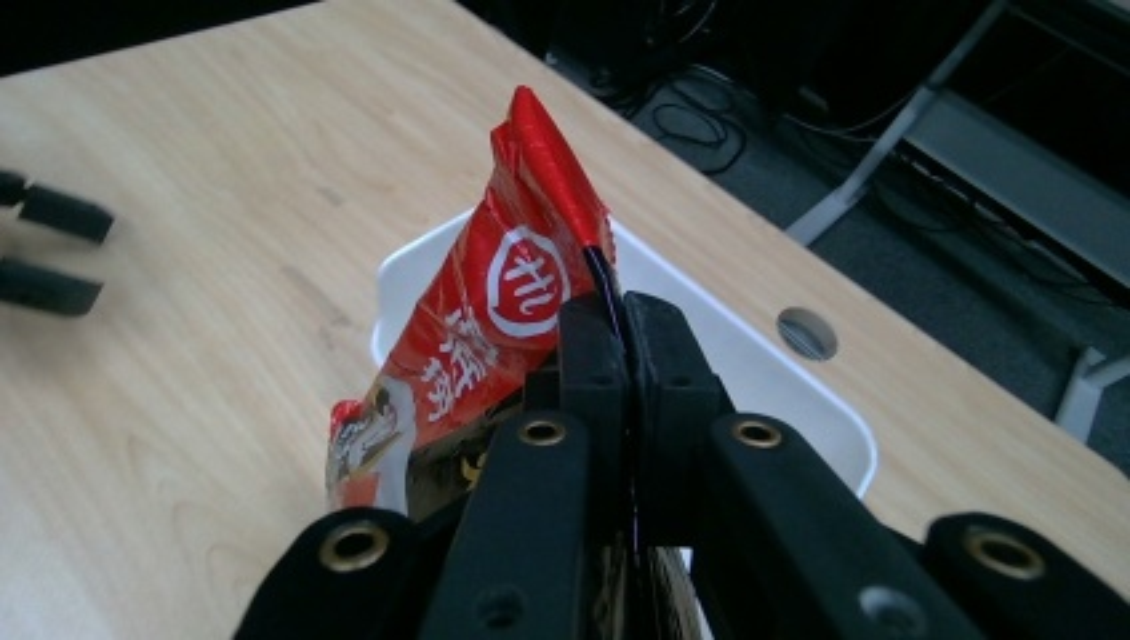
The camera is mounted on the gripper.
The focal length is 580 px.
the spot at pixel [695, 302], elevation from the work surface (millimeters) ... 88
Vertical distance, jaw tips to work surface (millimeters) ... 223
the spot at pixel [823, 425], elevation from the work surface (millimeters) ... 82
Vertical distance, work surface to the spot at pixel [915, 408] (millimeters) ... 0
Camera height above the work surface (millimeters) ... 313
